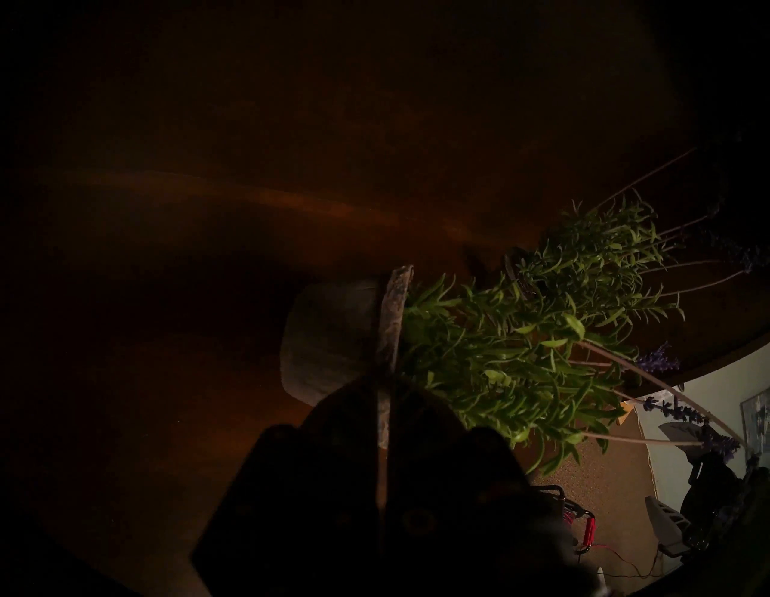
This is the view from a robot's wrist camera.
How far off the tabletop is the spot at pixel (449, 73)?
Its height is 14.4 centimeters.
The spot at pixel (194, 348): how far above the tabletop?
Its height is 0.0 centimeters.
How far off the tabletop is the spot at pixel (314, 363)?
It's 4.9 centimeters up.
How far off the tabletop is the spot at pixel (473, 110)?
Its height is 13.1 centimeters.
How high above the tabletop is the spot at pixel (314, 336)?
Its height is 5.4 centimeters.
